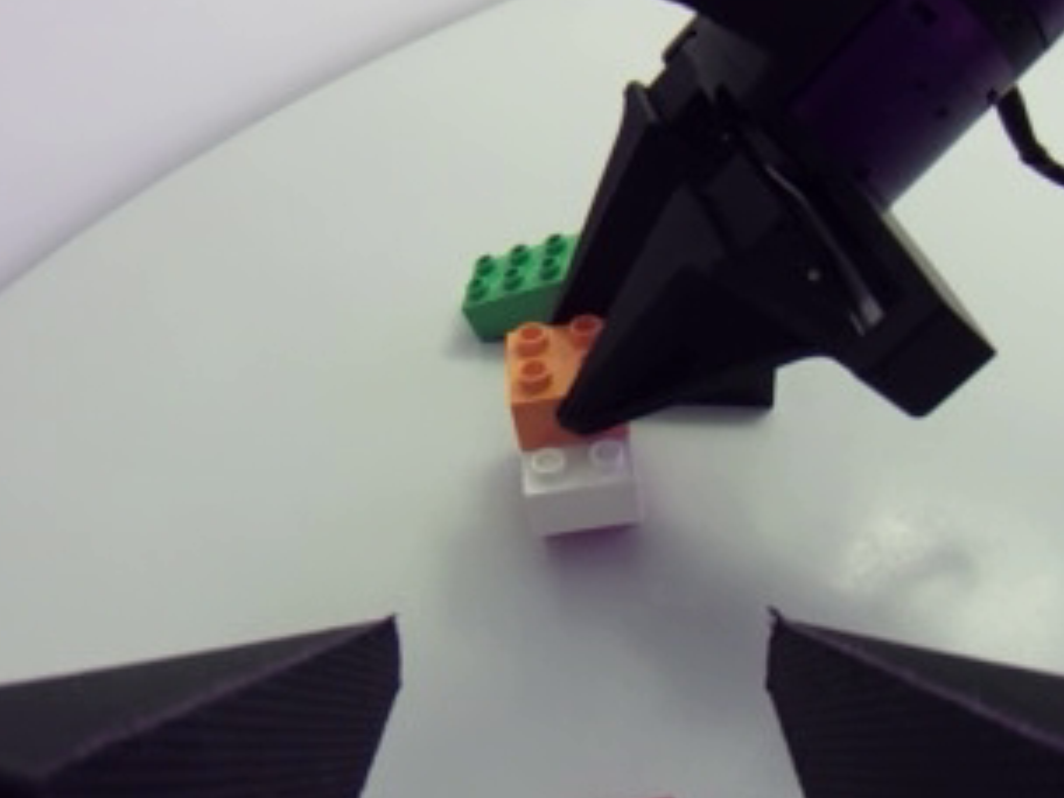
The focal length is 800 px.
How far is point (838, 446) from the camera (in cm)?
26.5
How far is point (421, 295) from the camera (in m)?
0.35
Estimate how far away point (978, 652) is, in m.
0.20
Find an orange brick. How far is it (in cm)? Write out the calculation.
Position in the image: (540, 348)
Edges: (552, 325), (560, 444)
Apparent span = sqrt((560 - 552)^2 + (444 - 325)^2) = 119 px
Actual span: about 3.5 cm
Distance = focal length * actual span / apparent span = 800 * 3.5 / 119 = 23.5 cm
